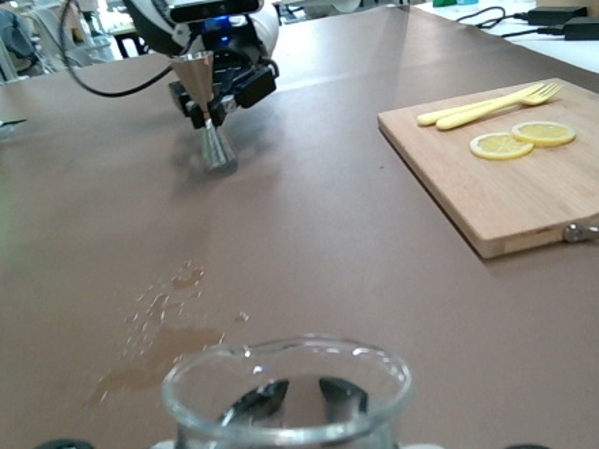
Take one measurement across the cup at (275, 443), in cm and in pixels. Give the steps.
True size ≈ 4.6 cm
Edges: (175, 445), (394, 441)
Size in pixels = √((394 − 175)² + (445 − 441)²) = 219 px
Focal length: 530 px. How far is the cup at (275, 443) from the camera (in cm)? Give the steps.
Distance from the camera = focal length × true size / size in pixels = 530 × 4.6 / 219 = 11.1 cm
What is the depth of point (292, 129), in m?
0.71
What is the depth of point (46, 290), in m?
0.44
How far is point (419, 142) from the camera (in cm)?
54.6
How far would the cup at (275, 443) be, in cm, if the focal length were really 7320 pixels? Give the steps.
Distance from the camera = focal length × true size / size in pixels = 7320 × 4.6 / 219 = 153.8 cm
